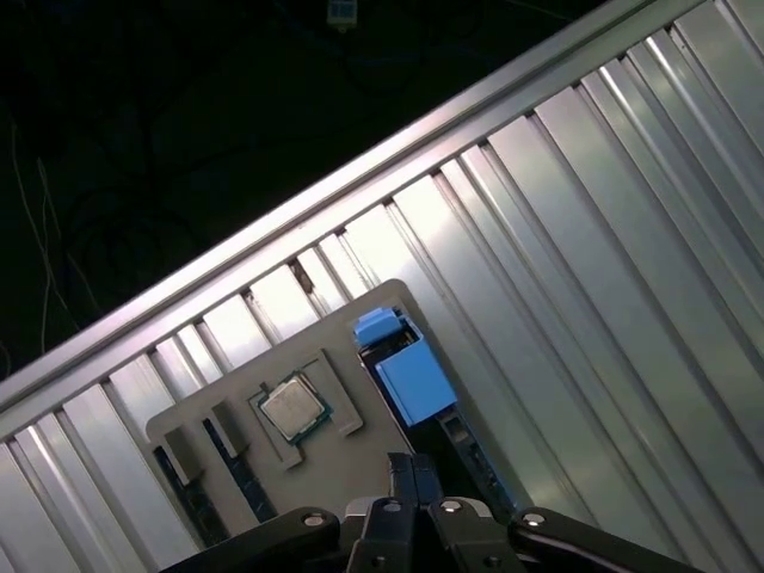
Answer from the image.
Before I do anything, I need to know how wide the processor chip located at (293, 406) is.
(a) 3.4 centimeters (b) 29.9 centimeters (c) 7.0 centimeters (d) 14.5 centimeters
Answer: (a) 3.4 centimeters
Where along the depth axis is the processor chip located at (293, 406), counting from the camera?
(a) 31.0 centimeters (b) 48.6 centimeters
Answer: (a) 31.0 centimeters
